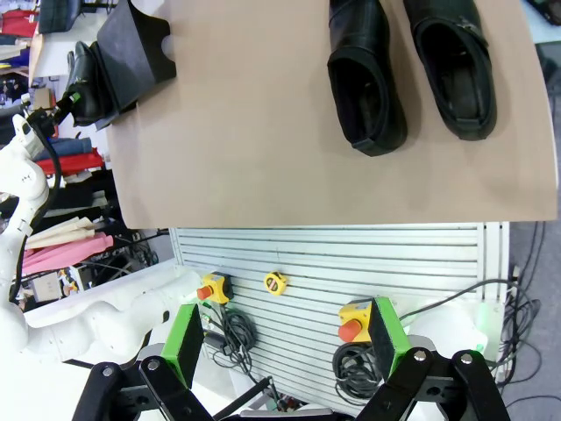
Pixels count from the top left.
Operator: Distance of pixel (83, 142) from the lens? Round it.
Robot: 1.65 m.
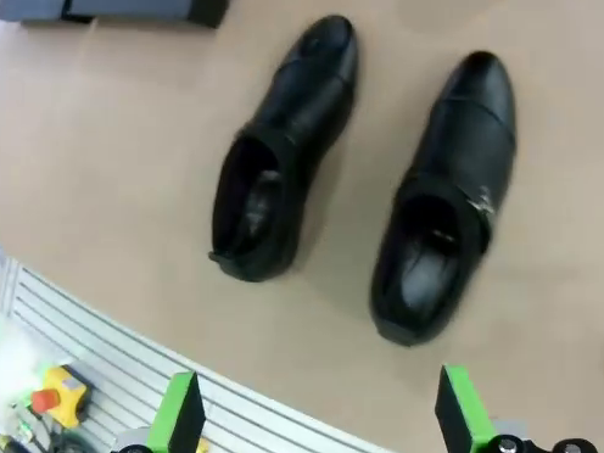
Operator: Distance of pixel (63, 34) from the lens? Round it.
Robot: 0.58 m.
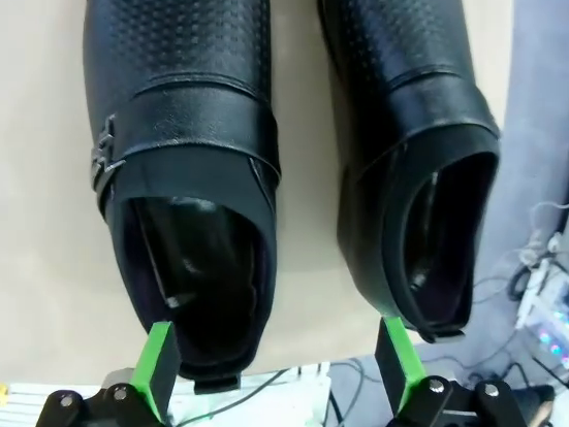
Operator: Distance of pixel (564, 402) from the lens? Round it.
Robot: 1.61 m.
